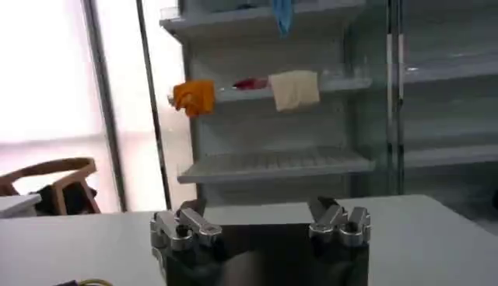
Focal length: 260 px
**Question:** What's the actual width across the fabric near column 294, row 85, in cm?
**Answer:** 19.2 cm or so.

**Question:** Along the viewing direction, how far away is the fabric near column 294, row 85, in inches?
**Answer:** I'd estimate 43.6 in.

